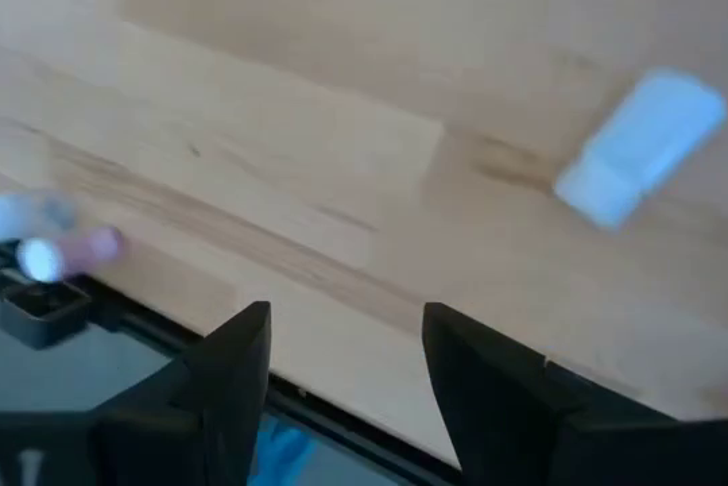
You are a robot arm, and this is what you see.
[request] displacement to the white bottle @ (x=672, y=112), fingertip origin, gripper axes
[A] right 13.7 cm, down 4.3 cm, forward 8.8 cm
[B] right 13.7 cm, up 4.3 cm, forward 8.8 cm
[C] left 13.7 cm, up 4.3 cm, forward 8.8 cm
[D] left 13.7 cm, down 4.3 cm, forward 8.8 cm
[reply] B
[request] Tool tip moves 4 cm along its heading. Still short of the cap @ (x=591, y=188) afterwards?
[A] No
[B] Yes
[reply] B
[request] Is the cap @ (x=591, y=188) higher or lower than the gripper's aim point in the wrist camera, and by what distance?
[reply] up 1.1 cm
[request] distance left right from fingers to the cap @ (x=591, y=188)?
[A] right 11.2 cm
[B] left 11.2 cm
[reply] A
